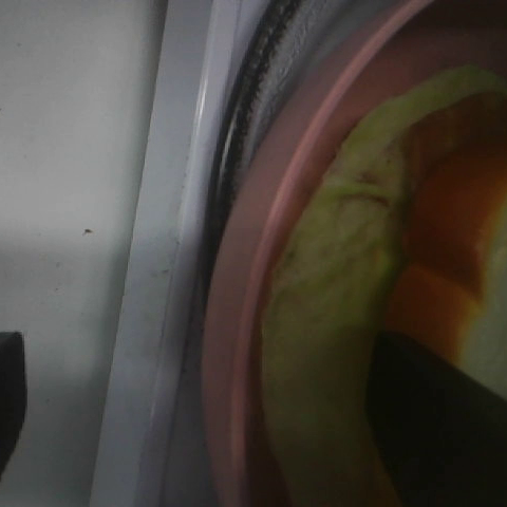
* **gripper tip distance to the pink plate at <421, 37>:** 10.2 cm
